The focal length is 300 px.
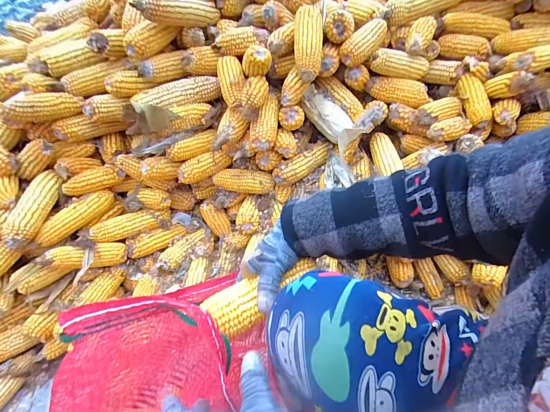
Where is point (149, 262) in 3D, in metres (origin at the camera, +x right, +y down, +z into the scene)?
(-0.299, 0.134, 0.725)

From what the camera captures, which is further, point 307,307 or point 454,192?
point 454,192

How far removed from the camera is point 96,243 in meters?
0.65

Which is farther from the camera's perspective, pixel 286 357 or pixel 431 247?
pixel 431 247

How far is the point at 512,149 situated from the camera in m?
0.25

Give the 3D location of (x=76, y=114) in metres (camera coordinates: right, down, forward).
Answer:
(-0.403, -0.185, 0.626)

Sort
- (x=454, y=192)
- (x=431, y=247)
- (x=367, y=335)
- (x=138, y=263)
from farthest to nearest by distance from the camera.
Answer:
(x=138, y=263), (x=431, y=247), (x=454, y=192), (x=367, y=335)

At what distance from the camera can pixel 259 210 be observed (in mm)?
703

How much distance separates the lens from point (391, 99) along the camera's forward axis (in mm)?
681

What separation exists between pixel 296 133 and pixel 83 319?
534 millimetres

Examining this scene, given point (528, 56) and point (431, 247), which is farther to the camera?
point (528, 56)

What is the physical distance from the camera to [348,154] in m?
0.69

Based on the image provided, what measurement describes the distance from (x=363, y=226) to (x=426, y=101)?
0.48 m

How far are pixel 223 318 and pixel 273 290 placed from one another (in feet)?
0.22

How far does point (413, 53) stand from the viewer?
0.65 metres

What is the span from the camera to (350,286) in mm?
267

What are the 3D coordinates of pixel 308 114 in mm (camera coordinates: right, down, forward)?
(74, -200, 667)

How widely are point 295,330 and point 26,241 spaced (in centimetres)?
57.9

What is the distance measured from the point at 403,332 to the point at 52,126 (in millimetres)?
715

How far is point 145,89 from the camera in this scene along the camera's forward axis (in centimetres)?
63.3

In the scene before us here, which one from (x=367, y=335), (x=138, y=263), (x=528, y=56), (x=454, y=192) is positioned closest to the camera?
(x=367, y=335)

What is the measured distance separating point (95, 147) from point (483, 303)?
935 mm

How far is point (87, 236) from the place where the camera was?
66.5cm
